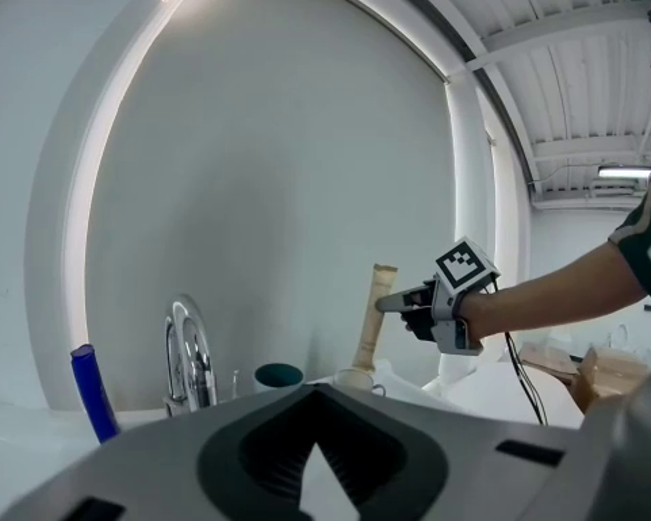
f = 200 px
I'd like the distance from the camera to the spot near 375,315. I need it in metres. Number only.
0.356

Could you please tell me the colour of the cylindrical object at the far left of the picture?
The cylindrical object at the far left is blue.

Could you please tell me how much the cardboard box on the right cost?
I'm sorry, but I can't tell the price of the box from a photo.

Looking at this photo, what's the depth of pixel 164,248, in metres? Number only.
0.349

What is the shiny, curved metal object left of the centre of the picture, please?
A chrome faucet.

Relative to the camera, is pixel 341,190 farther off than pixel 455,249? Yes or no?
Yes

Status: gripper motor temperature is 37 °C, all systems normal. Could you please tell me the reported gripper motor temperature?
37 °C.

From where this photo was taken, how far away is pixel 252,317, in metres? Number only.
0.452

